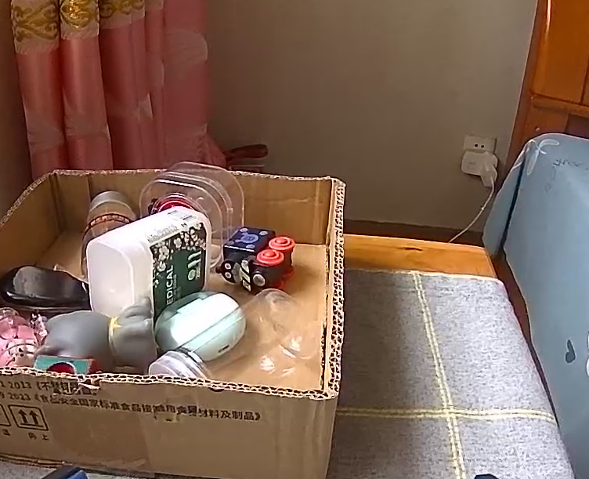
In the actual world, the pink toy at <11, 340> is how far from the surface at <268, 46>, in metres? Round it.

About 1.12 metres apart.

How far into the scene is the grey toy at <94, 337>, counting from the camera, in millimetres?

The camera is 328 millimetres from the grey toy at <94, 337>.

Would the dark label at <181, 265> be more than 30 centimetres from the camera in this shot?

yes

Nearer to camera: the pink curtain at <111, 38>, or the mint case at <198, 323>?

I'd say the mint case.

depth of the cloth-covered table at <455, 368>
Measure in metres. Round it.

Estimated at 0.40 metres.

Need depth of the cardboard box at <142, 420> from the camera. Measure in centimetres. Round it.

About 28 centimetres.

